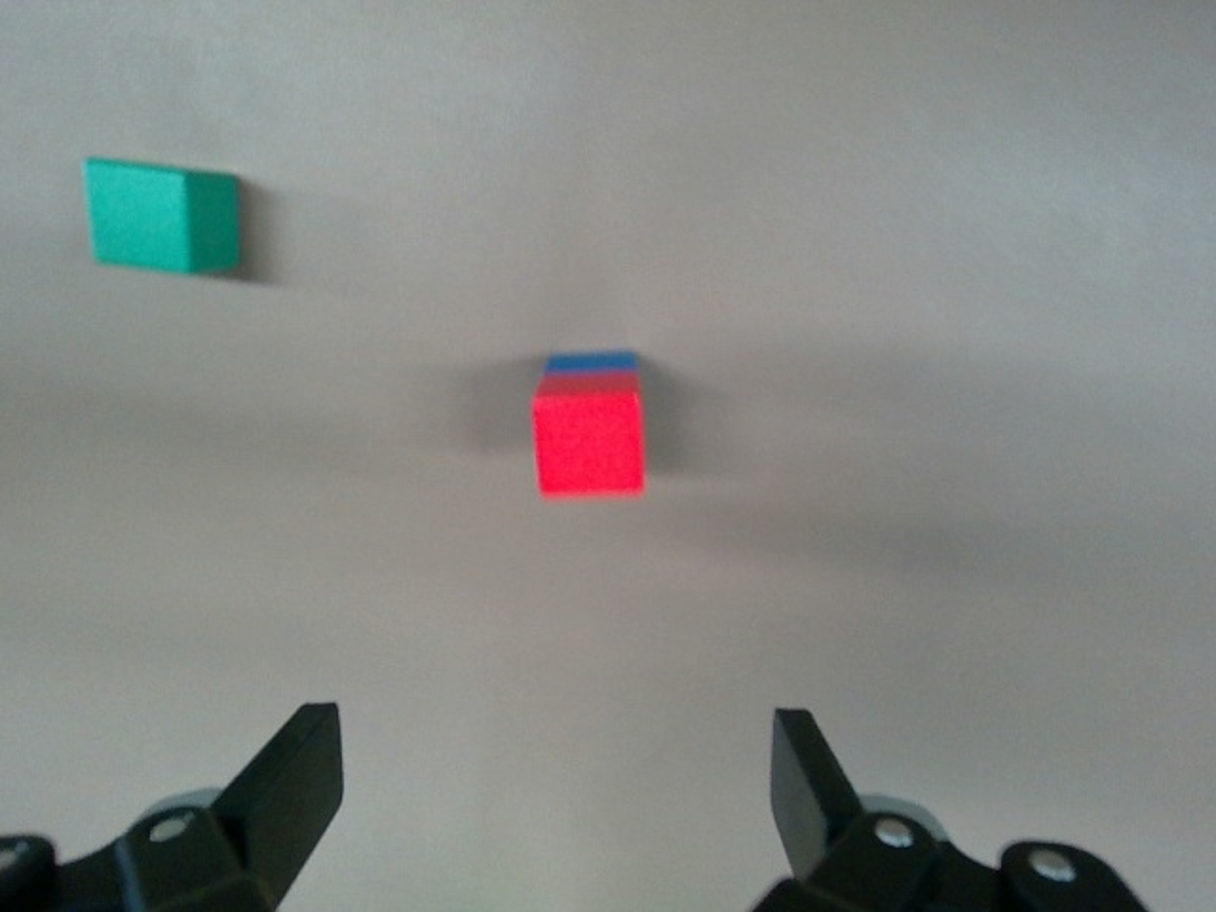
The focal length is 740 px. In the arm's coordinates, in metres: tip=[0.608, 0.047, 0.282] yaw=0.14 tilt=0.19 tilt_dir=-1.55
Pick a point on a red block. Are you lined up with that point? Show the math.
Red block: pixel (591, 437)
Spot straight below the gripper: (594, 466)
Gap right in the image ≈ 0.000 m
Gap up in the image ≈ 0.014 m
Image right, in the arm's axes = (cos(yaw), sin(yaw)) = (cos(0.14), sin(0.14)) = (0.990, 0.140)
Image up, in the arm's axes = (-sin(yaw), cos(yaw)) = (-0.140, 0.990)
Move = gap right · image right + gap up · image up = 0.000 · (0.990, 0.140) + 0.014 · (-0.140, 0.990) = (-0.002, 0.014) m
Goal = tip + move = (0.608, 0.047) + (-0.002, 0.014) = (0.606, 0.061) m
Length of the move = √((-0.002)² + 0.014²) = 0.014 m
Lined up (within 0.02 m)? 0.014 < 0.02, so yes
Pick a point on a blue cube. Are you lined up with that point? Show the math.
Blue cube: pixel (591, 360)
Spot straight below the gripper: (594, 466)
Gap right in the image ≈ -0.003 m
Gap up in the image ≈ 0.035 m
Image right, in the arm's axes = (cos(yaw), sin(yaw)) = (cos(0.14), sin(0.14)) = (0.990, 0.140)
Image up, in the arm's axes = (-sin(yaw), cos(yaw)) = (-0.140, 0.990)
Move = gap right · image right + gap up · image up = -0.003 · (0.990, 0.140) + 0.035 · (-0.140, 0.990) = (-0.008, 0.034) m
Goal = tip + move = (0.608, 0.047) + (-0.008, 0.034) = (0.600, 0.081) m
Length of the move = √((-0.008)² + 0.034²) = 0.035 m
Lined up (within 0.02 m)? 0.035 ≥ 0.02, so no
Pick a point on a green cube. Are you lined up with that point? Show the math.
Green cube: pixel (162, 213)
Spot straight below the gripper: (594, 466)
Gap right in the image ≈ -0.205 m
Gap up in the image ≈ 0.116 m
Image right, in the arm's axes = (cos(yaw), sin(yaw)) = (cos(0.14), sin(0.14)) = (0.990, 0.140)
Image up, in the arm's axes = (-sin(yaw), cos(yaw)) = (-0.140, 0.990)
Move = gap right · image right + gap up · image up = -0.205 · (0.990, 0.140) + 0.116 · (-0.140, 0.990) = (-0.219, 0.086) m
Goal = tip + move = (0.608, 0.047) + (-0.219, 0.086) = (0.389, 0.133) m
Length of the move = √((-0.219)² + 0.086²) = 0.235 m
Lined up (within 0.02 m)? 0.235 ≥ 0.02, so no
